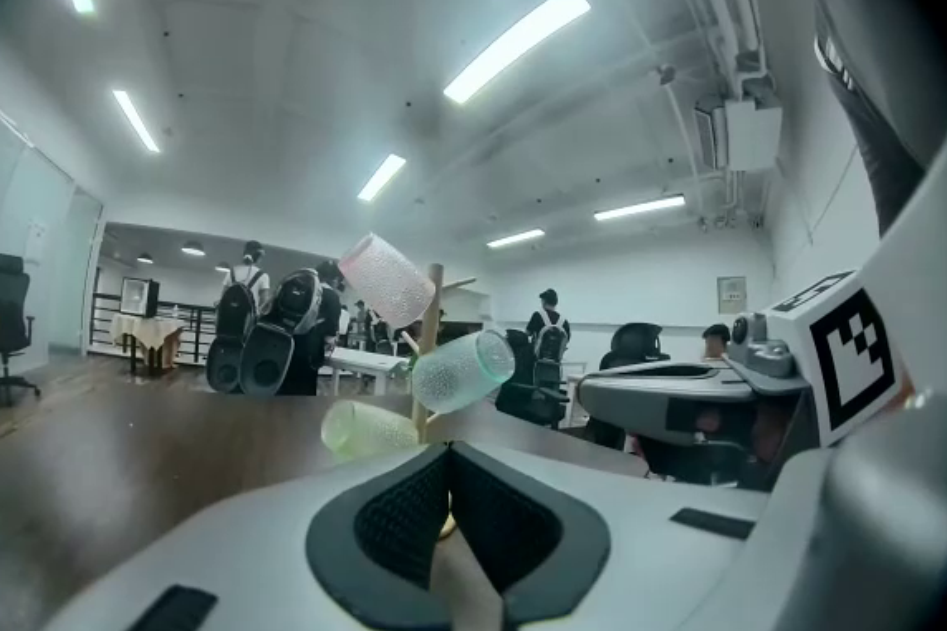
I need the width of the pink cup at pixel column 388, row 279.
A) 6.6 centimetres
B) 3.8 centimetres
A
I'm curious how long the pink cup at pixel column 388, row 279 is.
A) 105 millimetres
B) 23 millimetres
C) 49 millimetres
A
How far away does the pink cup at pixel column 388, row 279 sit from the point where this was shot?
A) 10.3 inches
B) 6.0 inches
A
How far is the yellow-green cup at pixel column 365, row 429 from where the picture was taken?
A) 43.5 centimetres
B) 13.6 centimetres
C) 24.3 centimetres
C
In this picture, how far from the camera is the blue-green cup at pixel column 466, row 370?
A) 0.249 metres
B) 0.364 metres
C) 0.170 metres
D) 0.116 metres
A
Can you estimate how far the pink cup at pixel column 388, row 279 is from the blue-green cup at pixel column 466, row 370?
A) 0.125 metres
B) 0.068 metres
A
